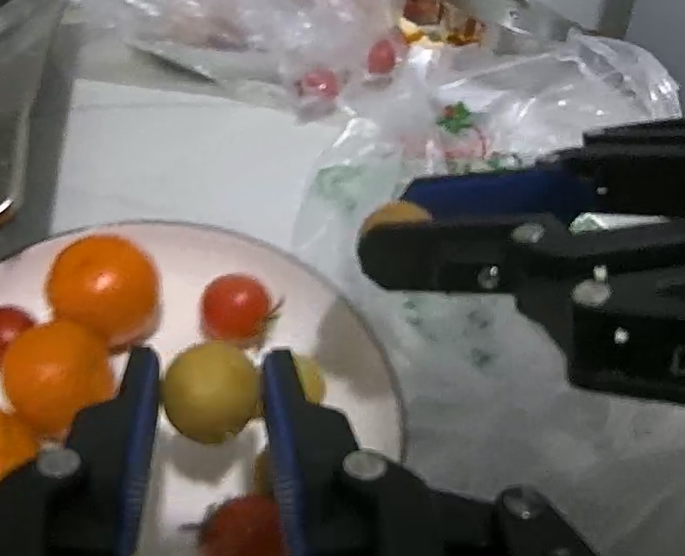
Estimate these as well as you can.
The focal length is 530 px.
Input: Tell me the distance from the viewpoint to the white plate near <348, 350>. I need it in centimeters. Tell me briefly.
Output: Roughly 19.6 centimetres from the viewpoint.
Input: Estimate depth: the spot at pixel <433, 499>. I need it in centimeters. Tell me briefly.
Output: Somewhere near 7.8 centimetres.
Input: Is it more than 7.9 centimetres from the camera to the small yellow-brown fruit near <210, 390>?
Output: Yes
